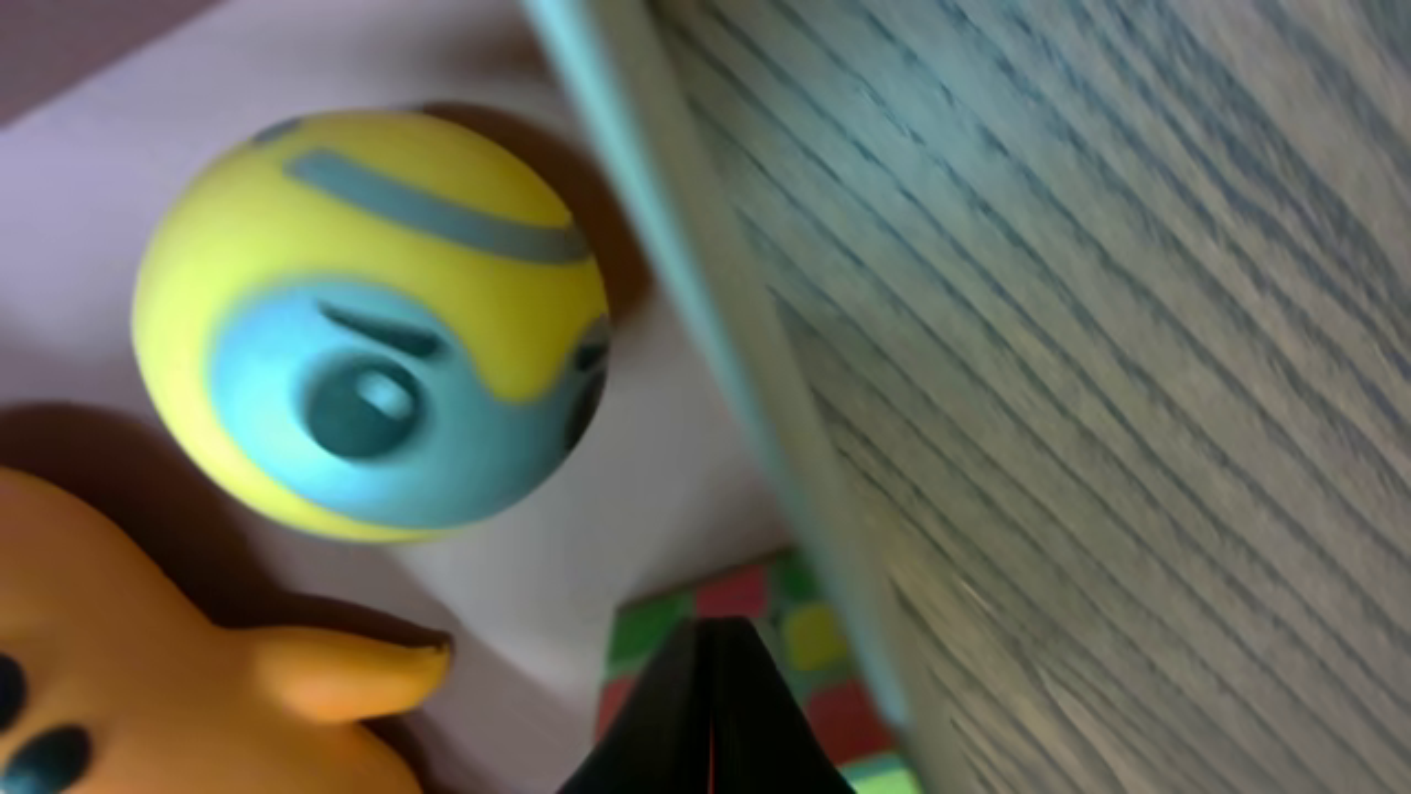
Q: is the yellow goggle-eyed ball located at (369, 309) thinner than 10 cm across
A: yes
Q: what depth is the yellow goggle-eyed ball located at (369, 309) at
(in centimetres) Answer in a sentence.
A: The distance between the lens and the yellow goggle-eyed ball located at (369, 309) is 8.7 cm.
